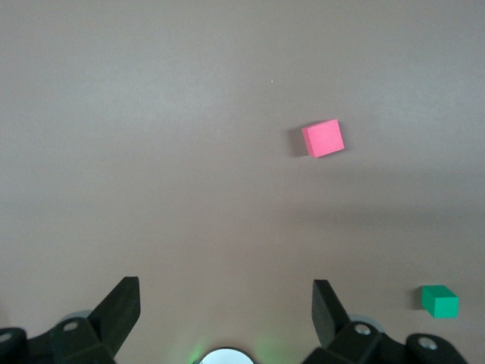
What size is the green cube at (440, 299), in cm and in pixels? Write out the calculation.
Actual size ≈ 7.0 cm
Edges: (440, 285), (440, 318)
Size in the image = 318 − 285 = 33 px
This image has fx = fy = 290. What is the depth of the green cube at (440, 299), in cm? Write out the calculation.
Distance = focal length × actual size / size in the image = 290 × 7.0 / 33 = 61.5 cm
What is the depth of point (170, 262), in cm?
68.5
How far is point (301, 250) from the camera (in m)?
0.67
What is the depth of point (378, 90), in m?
0.60
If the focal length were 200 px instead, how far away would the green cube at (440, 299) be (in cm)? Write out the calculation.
Distance = focal length × actual size / size in the image = 200 × 7.0 / 33 = 42.4 cm
